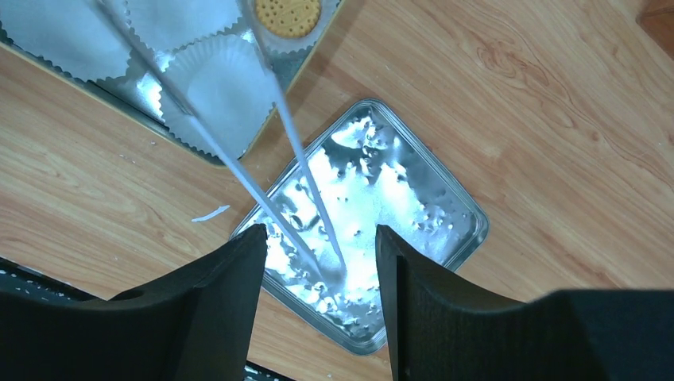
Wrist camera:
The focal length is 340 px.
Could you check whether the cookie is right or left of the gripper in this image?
Left
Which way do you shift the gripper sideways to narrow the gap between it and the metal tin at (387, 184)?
Right
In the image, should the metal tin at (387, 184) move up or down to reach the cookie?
Up
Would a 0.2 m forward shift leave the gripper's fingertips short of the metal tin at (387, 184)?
No
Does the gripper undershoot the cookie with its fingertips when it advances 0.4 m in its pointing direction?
No
